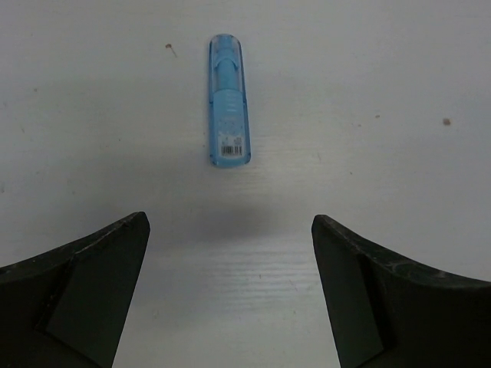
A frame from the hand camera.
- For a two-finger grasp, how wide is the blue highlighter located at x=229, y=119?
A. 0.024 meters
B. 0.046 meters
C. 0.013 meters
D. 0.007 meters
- A
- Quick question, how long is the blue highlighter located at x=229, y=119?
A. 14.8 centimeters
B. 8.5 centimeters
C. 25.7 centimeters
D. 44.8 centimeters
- B
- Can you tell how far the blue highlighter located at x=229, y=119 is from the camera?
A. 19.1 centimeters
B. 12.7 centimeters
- A
